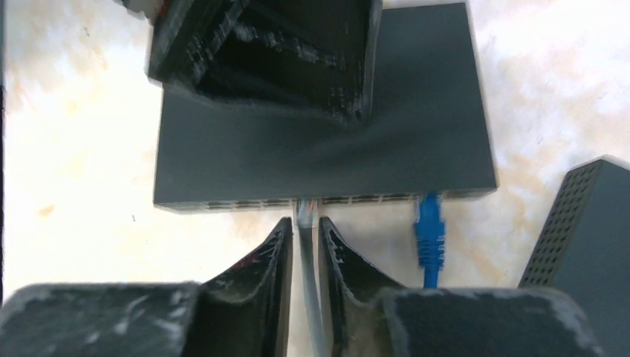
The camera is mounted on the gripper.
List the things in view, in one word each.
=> Box, cables, gripper, surface
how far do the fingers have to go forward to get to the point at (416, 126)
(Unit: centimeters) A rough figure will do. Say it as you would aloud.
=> three centimetres
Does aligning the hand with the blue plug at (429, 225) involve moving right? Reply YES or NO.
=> YES
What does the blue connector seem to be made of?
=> It seems to be made of plastic.
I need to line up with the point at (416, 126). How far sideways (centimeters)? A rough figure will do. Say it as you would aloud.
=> right by five centimetres
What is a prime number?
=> It's a whole number above 1 that only 1 and itself divide evenly.
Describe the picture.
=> A flat black box with a pale cable and a blue cable plugged into it sits on a light mottled surface, with dark gripper fingers in front and other dark objects nearby.
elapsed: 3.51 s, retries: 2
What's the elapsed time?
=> 3.51 s
